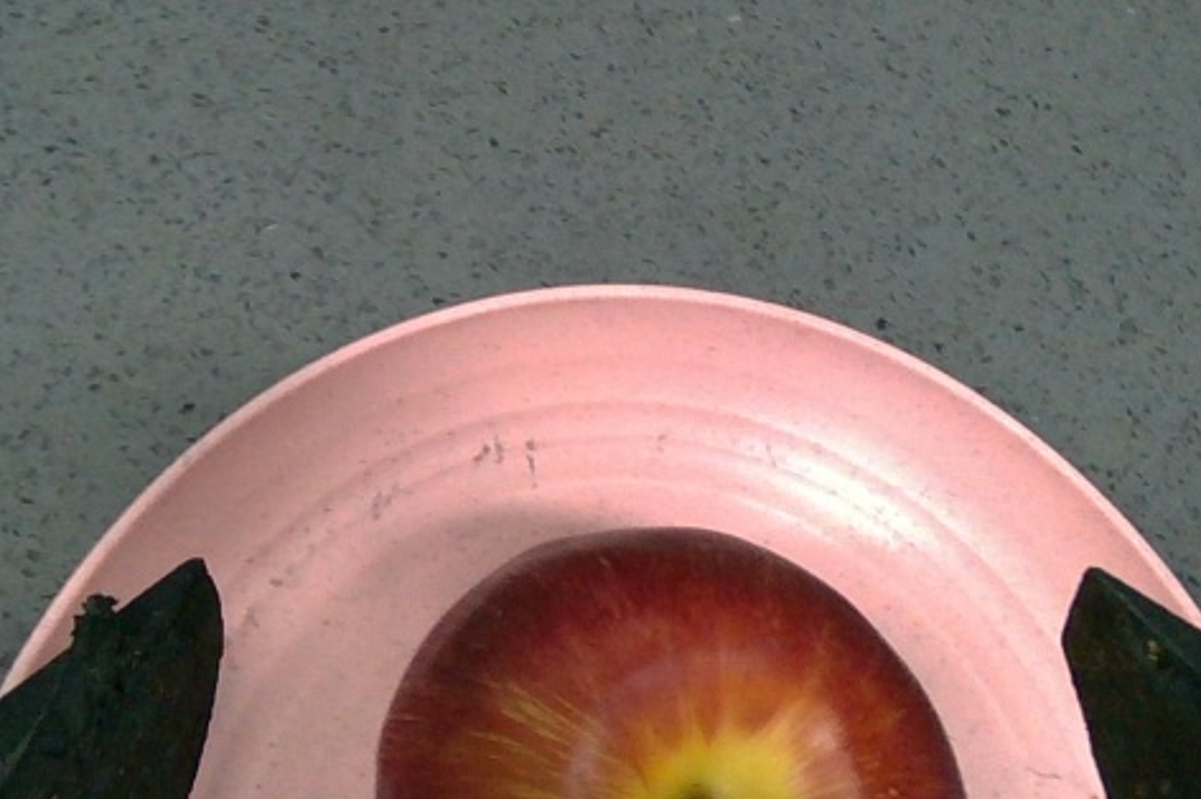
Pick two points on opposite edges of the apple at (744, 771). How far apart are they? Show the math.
Real size: about 7.1 cm
Opposite edges: (377, 771), (958, 771)
Apparent size = 958 - 377 = 581 px
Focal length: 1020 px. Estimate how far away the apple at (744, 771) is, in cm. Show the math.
Depth = focal length * real size / apparent size = 1020 * 7.1 / 581 = 12.5 cm
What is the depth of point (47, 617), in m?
0.156
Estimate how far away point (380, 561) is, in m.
0.188
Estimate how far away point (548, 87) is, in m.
0.252
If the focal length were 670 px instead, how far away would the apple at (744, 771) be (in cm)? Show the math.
Depth = focal length * real size / apparent size = 670 * 7.1 / 581 = 8.2 cm
